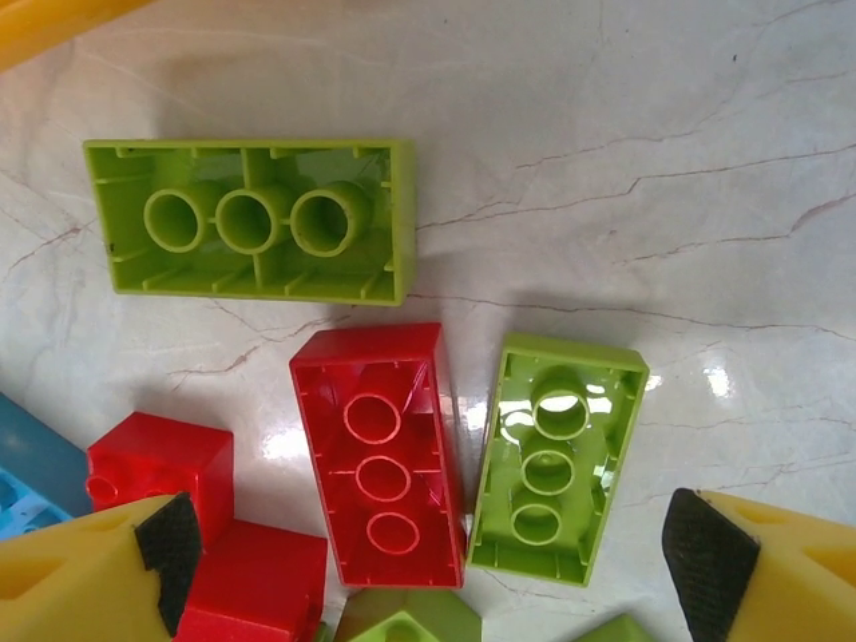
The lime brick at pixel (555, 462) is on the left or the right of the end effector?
right
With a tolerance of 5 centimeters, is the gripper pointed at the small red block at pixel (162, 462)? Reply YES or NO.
NO
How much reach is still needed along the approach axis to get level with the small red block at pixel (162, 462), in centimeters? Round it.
4
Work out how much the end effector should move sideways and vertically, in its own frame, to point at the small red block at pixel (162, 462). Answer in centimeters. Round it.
7 to the left, 2 down
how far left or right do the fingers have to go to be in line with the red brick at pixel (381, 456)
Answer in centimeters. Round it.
1 to the left
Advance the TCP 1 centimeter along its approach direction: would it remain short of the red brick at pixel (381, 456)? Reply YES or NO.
YES
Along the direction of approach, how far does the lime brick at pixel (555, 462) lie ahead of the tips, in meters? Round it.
0.03
